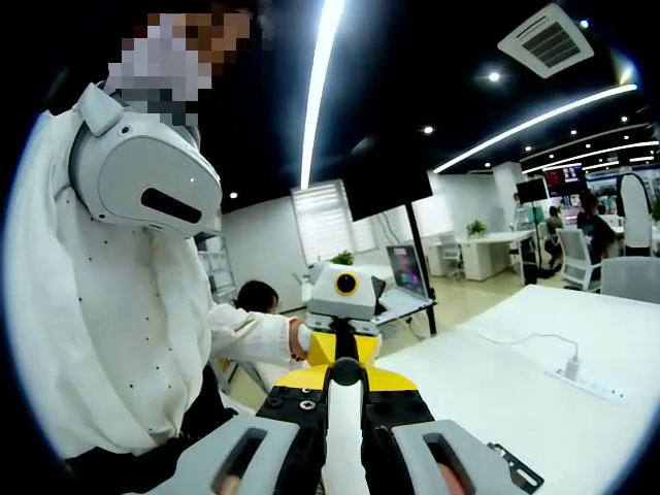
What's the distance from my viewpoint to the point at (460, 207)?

4.87m

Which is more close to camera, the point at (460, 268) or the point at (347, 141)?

the point at (347, 141)

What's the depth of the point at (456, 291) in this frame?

3.36m

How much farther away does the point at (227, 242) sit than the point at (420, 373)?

3.50m

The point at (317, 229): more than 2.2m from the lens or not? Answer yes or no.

yes

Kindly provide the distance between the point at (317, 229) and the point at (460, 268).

3.06m

